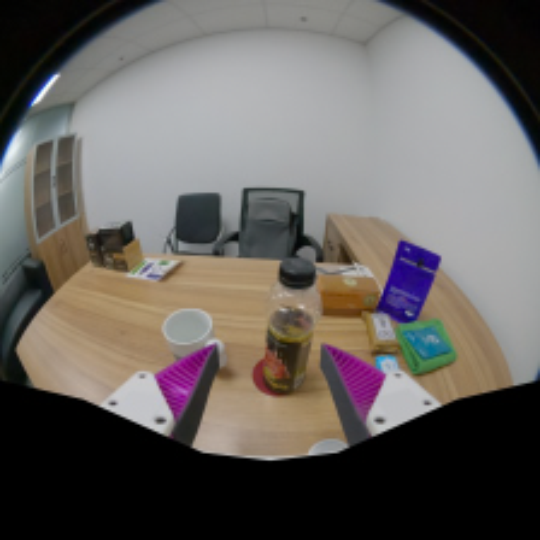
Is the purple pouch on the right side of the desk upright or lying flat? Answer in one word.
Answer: Upright
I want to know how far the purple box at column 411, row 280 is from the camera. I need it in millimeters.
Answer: 441 mm
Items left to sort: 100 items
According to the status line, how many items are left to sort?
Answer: 100 items
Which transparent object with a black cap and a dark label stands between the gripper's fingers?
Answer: a plastic bottle
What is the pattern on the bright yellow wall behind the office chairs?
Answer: The wall behind the office chairs is plain white, not bright yellow, and has no pattern.
